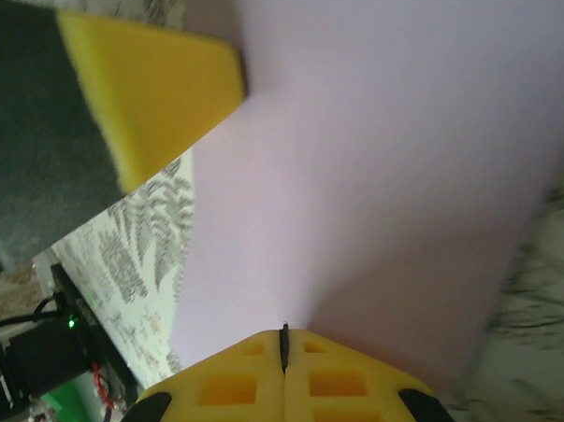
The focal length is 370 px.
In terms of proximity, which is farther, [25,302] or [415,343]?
[25,302]

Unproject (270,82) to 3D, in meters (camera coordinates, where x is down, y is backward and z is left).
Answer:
(-0.031, -0.088, 0.003)

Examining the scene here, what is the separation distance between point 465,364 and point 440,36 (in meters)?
0.061

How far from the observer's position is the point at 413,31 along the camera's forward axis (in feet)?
0.198

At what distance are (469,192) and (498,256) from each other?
0.038ft

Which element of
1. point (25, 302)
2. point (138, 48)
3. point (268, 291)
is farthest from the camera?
point (25, 302)

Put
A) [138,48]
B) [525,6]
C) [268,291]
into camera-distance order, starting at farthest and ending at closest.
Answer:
[268,291] > [138,48] > [525,6]

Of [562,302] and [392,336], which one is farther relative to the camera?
[392,336]

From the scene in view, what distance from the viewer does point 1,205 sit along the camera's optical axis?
7.2 centimetres

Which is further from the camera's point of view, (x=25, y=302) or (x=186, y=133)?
(x=25, y=302)

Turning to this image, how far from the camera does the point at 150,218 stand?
0.559 ft

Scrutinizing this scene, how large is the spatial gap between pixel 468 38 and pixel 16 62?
7.5 cm

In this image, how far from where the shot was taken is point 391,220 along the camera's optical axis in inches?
2.95

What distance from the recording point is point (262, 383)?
6.6 centimetres

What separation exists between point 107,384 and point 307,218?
1.177 ft

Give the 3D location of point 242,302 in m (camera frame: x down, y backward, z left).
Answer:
(0.032, -0.129, 0.014)

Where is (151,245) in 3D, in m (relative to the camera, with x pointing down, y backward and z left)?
(0.017, -0.179, 0.064)

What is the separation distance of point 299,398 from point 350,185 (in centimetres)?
4.3

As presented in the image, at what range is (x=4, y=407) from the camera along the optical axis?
0.288m

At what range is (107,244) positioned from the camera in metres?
0.239

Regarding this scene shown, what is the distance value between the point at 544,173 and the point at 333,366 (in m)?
0.049

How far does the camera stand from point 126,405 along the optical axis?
31.8 cm

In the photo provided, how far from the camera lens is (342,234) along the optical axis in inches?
3.37
